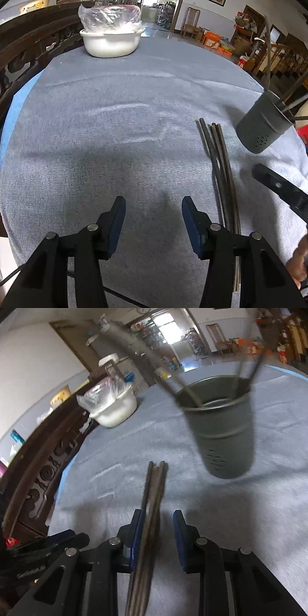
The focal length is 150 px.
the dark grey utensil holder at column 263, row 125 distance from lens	0.179 m.
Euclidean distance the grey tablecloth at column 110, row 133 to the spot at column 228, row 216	0.188 m.
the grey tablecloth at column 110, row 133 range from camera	0.188 m.
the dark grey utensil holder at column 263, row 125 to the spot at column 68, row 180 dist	0.283 m.
